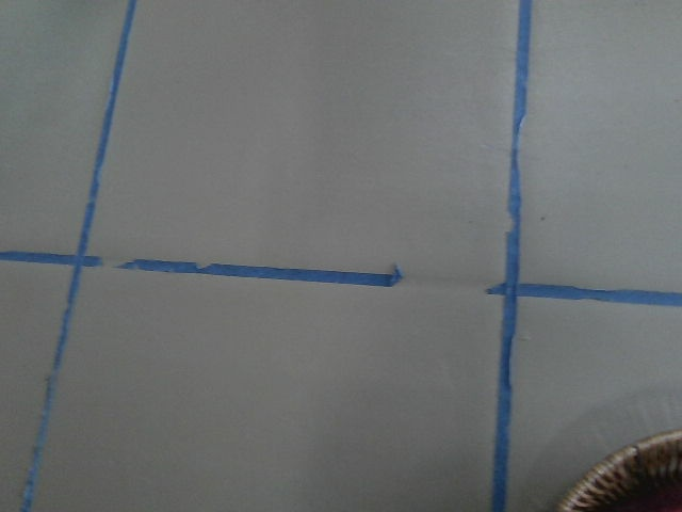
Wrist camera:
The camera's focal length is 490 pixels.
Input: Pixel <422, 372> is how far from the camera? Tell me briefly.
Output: I'd estimate 0.384 metres.
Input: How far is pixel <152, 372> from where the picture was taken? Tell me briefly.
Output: Looks like 0.434 metres.
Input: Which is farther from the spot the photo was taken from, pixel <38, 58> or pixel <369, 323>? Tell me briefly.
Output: Pixel <38, 58> is deeper.
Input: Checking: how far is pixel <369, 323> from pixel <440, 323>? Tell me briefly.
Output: Around 0.057 metres, point to point.
